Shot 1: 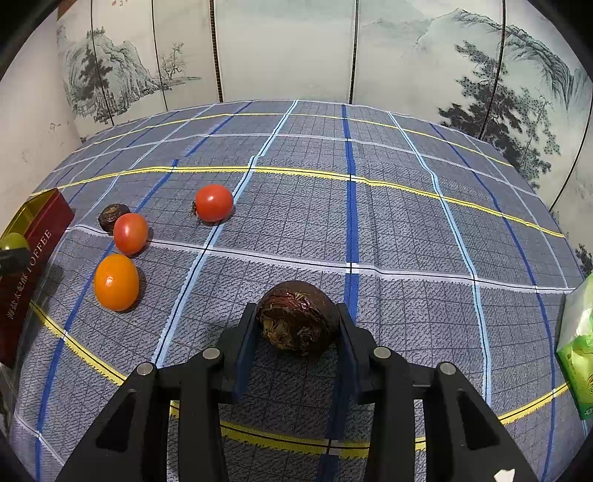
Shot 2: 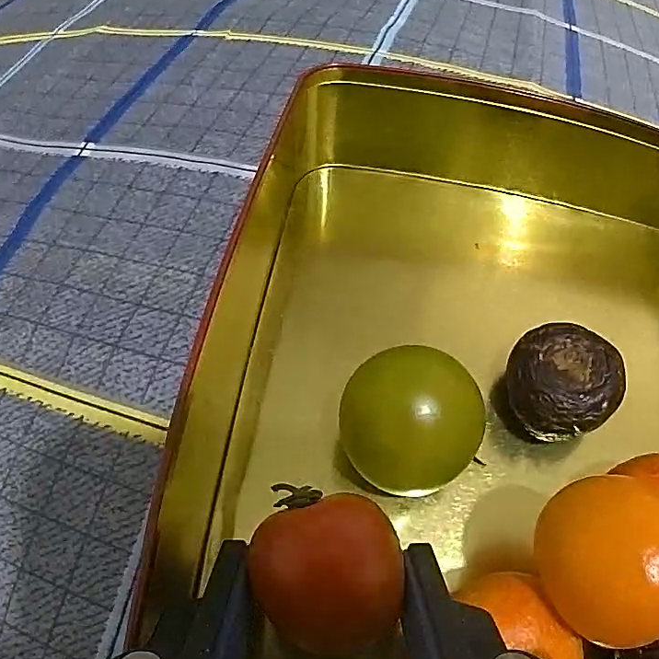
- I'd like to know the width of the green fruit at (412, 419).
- Around 3.7 cm.
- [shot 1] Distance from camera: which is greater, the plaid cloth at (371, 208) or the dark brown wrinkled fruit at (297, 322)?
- The plaid cloth.
